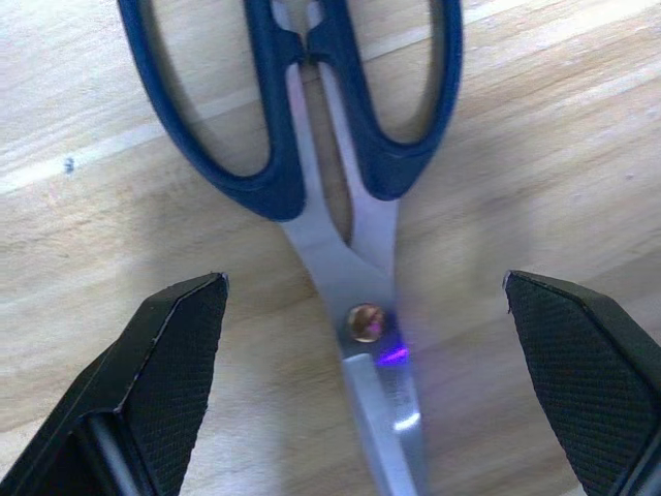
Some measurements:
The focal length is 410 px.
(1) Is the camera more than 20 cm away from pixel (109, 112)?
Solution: No
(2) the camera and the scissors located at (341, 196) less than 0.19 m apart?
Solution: Yes
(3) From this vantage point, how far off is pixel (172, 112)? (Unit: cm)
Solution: 10.0 cm
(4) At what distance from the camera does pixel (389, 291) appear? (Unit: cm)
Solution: 10.5 cm
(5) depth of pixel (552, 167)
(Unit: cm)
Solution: 11.6 cm
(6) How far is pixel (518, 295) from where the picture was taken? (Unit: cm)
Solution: 9.4 cm
